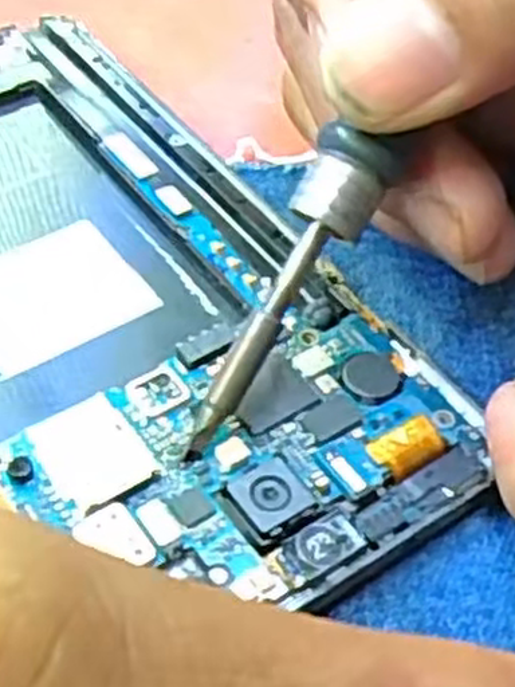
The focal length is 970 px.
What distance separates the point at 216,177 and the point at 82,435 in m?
0.07

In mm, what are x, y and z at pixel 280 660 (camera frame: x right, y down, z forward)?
(2, 22, 67)

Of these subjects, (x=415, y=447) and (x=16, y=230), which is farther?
(x=16, y=230)

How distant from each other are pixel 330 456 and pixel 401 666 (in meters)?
0.08

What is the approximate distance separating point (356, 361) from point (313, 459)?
0.071 ft

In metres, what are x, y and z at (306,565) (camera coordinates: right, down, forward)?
(0.007, 0.031, 0.134)

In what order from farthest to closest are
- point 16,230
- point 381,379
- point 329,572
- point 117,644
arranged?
point 16,230
point 381,379
point 329,572
point 117,644

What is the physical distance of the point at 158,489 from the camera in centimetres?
14.1

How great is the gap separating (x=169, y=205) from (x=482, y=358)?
0.06m

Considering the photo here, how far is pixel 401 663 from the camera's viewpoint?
0.07m

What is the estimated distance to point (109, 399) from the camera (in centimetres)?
15.2

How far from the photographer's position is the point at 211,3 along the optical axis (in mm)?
247

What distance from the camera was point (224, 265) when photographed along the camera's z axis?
0.17 meters

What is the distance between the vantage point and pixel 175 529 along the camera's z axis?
0.449 ft

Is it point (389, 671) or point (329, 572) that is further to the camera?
point (329, 572)

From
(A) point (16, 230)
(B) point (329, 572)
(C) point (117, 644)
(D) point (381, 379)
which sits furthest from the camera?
(A) point (16, 230)

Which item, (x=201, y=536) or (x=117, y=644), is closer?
(x=117, y=644)

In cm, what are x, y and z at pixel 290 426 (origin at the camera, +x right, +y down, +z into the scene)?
(0.5, 1.3, 15.0)

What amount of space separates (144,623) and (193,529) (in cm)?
7.2

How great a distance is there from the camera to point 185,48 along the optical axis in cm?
23.4

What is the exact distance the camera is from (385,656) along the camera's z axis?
0.230ft

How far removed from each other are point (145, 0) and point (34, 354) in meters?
0.12

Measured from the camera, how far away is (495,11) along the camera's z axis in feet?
0.40
